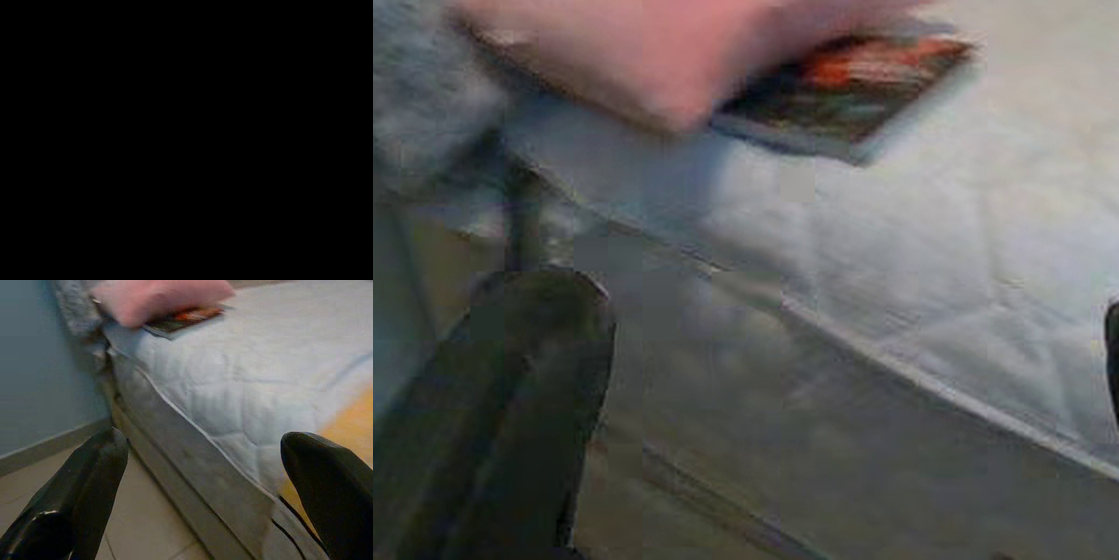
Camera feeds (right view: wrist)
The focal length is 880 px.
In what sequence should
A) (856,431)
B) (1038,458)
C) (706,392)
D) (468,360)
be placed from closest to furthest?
1. (468,360)
2. (1038,458)
3. (856,431)
4. (706,392)

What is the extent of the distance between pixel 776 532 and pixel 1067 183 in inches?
14.43

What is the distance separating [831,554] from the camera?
2.280 feet

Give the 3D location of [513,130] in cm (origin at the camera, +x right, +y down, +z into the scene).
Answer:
(-20.2, -13.0, 77.3)

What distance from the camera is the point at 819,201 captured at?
0.614 m

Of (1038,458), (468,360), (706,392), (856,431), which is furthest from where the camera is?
(706,392)

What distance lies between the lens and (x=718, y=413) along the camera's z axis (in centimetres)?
72.0

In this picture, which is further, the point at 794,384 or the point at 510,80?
the point at 510,80

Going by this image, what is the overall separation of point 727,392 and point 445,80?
0.347m

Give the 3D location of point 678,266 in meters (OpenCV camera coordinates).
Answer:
(-0.052, -0.011, 0.686)

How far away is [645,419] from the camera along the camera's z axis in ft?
2.643

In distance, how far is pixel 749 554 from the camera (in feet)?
2.558

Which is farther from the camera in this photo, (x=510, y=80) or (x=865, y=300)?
(x=510, y=80)

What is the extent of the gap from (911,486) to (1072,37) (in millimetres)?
470

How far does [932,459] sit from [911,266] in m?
0.126

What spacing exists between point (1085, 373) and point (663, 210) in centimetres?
33.9

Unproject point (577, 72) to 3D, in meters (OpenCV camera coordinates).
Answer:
(-0.129, -0.159, 0.675)

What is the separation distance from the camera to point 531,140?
2.505ft

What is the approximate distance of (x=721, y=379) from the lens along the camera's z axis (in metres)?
0.701

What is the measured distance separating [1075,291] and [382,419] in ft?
1.615

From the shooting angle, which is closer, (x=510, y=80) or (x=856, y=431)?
(x=856, y=431)

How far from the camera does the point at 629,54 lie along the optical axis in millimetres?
645

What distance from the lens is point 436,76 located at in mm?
731
